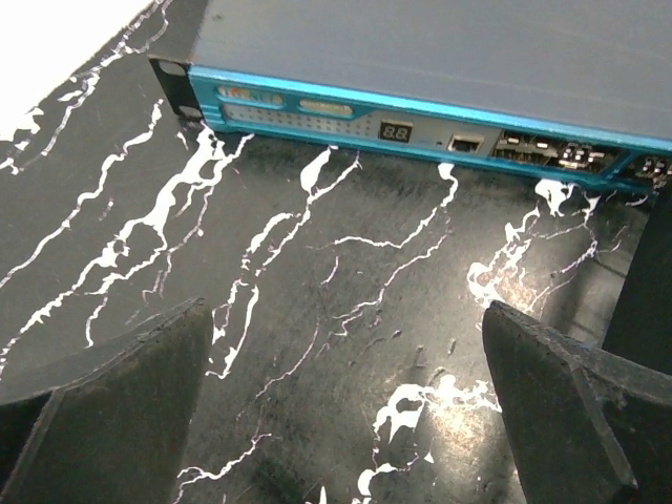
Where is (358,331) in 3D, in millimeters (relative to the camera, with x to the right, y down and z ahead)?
(11, 36, 209)

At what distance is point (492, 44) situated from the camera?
0.217m

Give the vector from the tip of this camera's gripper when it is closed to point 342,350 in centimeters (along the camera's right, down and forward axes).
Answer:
(0.0, 2.5, 5.6)

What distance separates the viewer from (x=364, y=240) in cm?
22.5

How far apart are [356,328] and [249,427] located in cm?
6.3

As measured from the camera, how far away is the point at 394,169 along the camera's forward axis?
9.46 inches

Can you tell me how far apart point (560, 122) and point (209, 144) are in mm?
174

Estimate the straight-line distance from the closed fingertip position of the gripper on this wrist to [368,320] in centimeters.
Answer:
6.4

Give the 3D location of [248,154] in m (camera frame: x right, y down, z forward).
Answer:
(-0.046, -0.051, 0.242)

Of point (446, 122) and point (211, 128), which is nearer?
point (446, 122)

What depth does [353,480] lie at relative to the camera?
185 millimetres

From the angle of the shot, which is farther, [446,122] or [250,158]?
[250,158]

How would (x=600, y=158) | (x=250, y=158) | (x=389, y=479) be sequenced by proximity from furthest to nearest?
(x=250, y=158) > (x=600, y=158) > (x=389, y=479)

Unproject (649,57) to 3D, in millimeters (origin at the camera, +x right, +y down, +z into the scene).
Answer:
(155, -96, 217)

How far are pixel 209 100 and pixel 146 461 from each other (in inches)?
6.74

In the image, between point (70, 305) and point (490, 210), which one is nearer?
point (70, 305)

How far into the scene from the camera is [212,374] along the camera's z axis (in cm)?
20.1

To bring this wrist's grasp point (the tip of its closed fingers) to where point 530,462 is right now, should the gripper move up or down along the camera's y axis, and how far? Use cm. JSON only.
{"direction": "down", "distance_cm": 3.3}

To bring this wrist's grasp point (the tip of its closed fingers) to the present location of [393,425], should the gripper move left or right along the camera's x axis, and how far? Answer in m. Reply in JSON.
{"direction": "right", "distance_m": 0.021}

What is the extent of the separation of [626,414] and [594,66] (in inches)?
7.88

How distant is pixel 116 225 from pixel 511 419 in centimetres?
19.7

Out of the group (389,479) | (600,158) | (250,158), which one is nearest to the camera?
(389,479)

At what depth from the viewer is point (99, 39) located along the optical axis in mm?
271

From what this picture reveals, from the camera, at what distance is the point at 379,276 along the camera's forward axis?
0.717 feet

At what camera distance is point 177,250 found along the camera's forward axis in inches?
8.75

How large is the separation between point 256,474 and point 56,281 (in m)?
0.129

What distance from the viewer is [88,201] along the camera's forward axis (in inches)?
9.12
